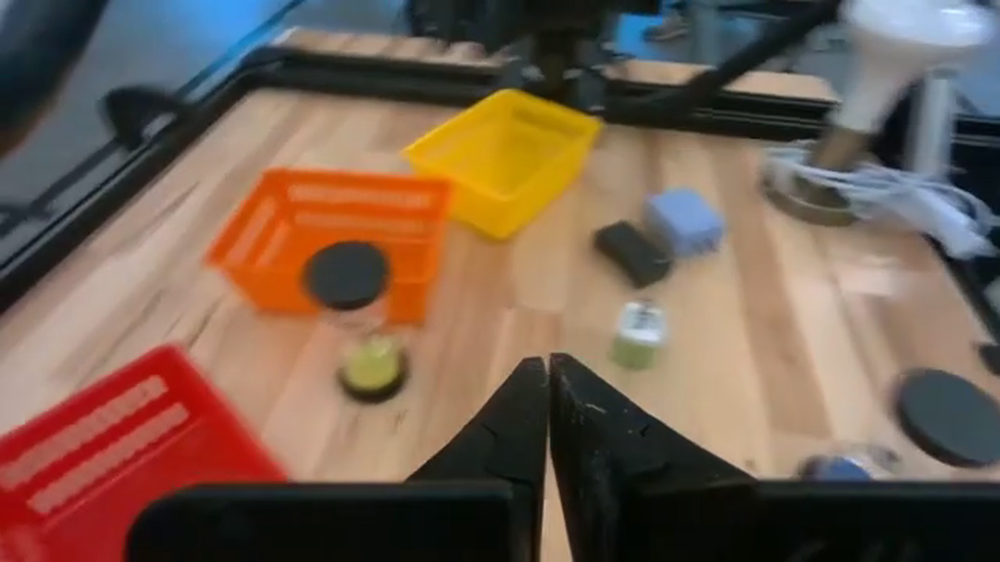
Input: Which is closer to the end-of-arm tool, the blue block at [685, 225] or the yellow basket at [508, 150]?
Output: The blue block.
Input: how far to the orange basket at [310, 209] from the fingertips
Give it in inches.
Output: 14.3 in.
